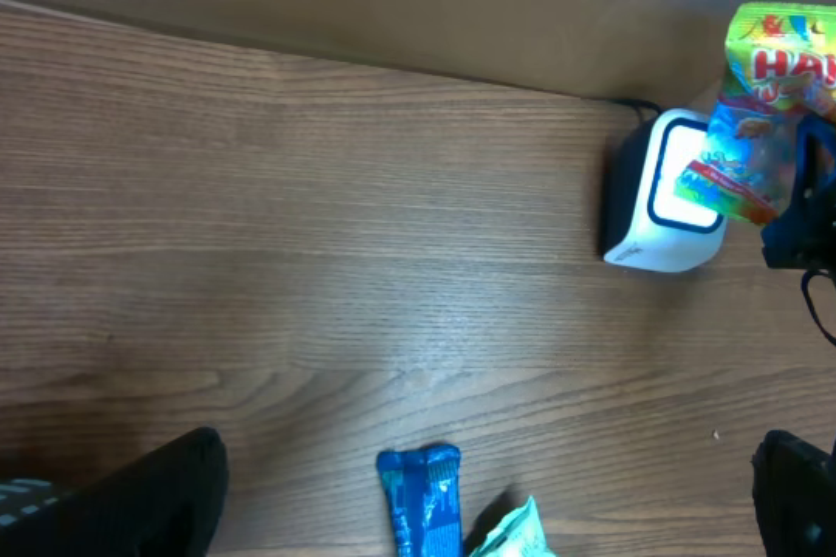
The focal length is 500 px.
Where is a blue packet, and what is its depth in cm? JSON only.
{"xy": [417, 472], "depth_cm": 36.7}
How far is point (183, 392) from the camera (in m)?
0.351
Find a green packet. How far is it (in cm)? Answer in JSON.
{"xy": [830, 61], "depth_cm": 30.4}
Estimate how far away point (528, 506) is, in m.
0.374
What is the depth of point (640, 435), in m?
0.444
